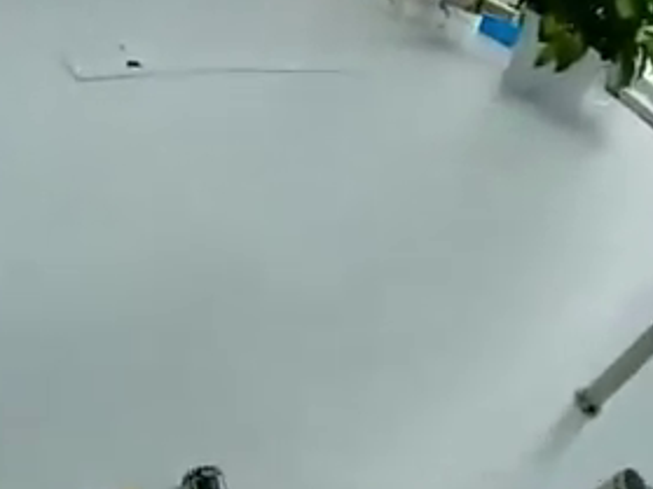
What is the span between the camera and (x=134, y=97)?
0.29m

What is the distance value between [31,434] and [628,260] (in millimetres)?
443

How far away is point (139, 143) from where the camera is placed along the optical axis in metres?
0.25

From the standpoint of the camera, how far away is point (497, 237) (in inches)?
12.10

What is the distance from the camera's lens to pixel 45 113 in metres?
0.24

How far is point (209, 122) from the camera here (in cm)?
28.8

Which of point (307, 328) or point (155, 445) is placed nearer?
point (155, 445)

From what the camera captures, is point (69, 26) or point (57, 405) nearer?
point (57, 405)

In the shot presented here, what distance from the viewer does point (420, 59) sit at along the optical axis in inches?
24.59

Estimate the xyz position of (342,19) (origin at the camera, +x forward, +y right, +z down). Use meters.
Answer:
(0.661, 0.032, -0.322)

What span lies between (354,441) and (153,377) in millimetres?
70

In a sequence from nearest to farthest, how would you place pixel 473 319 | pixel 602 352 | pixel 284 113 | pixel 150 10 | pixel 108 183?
pixel 108 183 → pixel 473 319 → pixel 602 352 → pixel 284 113 → pixel 150 10

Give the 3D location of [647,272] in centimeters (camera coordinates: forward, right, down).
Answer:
(38.2, 29.4, 1.9)

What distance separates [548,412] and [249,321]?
14.1 cm

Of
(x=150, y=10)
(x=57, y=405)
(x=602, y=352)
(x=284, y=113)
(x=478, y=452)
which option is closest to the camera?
(x=57, y=405)

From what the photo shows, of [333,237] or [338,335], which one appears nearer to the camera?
[338,335]

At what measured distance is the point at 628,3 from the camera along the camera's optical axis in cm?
55.6

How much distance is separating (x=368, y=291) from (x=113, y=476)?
5.29 inches

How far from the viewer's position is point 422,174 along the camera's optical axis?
0.34m

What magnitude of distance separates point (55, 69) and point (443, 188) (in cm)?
27.6

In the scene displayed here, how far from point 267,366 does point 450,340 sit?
8.9 cm

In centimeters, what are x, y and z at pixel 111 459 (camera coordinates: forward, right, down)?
(12.2, -6.0, 6.1)

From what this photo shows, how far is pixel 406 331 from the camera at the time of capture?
0.21m
